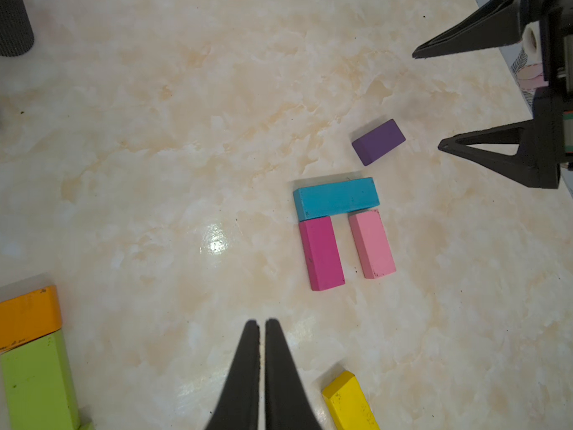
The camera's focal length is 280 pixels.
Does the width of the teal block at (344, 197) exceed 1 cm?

Yes

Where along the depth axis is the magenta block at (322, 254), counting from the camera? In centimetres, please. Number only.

26.0

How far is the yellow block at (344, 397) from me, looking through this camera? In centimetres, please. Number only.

23.1

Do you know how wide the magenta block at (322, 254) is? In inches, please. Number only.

1.2

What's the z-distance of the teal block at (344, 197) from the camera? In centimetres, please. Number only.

28.3

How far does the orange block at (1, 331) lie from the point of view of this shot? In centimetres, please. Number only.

17.9

